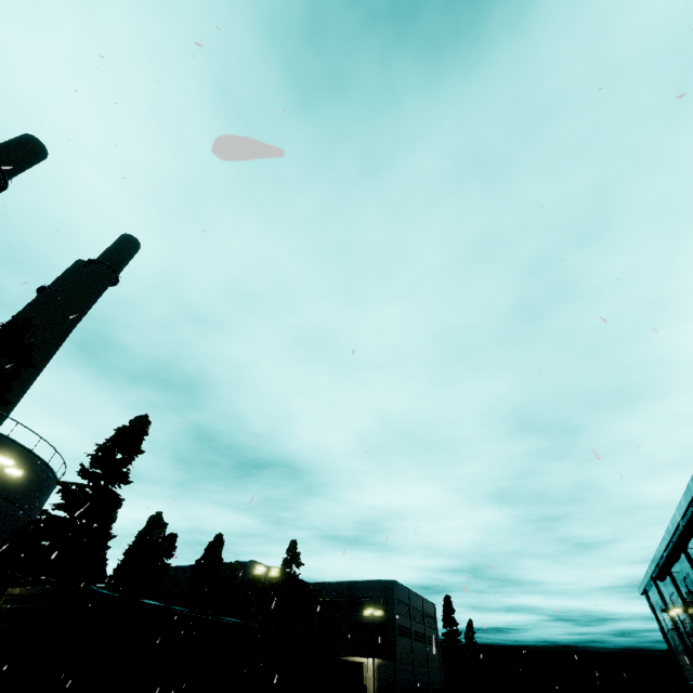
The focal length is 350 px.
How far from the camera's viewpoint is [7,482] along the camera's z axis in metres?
22.9

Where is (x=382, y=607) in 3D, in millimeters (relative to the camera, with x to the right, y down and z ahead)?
(5728, 41296, 54719)

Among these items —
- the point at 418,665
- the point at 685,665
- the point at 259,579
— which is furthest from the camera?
the point at 418,665

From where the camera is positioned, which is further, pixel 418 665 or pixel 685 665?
pixel 418 665

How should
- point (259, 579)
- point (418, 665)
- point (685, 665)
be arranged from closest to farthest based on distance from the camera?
point (259, 579) < point (685, 665) < point (418, 665)

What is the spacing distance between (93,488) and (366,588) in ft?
165

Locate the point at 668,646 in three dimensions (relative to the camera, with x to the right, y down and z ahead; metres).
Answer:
(46.43, 43.31, 49.94)

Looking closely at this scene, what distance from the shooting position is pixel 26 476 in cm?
2425

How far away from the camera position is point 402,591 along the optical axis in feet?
193

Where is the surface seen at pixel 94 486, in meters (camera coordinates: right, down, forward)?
(-18.24, 10.16, 25.11)

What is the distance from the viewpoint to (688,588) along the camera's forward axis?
123 ft

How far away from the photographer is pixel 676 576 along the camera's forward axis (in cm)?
3981

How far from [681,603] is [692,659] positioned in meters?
10.5

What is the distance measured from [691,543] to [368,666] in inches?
1531

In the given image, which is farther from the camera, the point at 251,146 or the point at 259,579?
the point at 259,579

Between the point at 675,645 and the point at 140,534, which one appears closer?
the point at 140,534

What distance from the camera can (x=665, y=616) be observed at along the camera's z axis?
49.2 metres

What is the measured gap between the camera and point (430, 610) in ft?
226

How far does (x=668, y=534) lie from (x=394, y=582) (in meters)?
38.1

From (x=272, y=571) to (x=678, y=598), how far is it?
4624 cm

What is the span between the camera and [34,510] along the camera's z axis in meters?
25.8

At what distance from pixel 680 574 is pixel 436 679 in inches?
1840

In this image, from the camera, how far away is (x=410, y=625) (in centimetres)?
5797
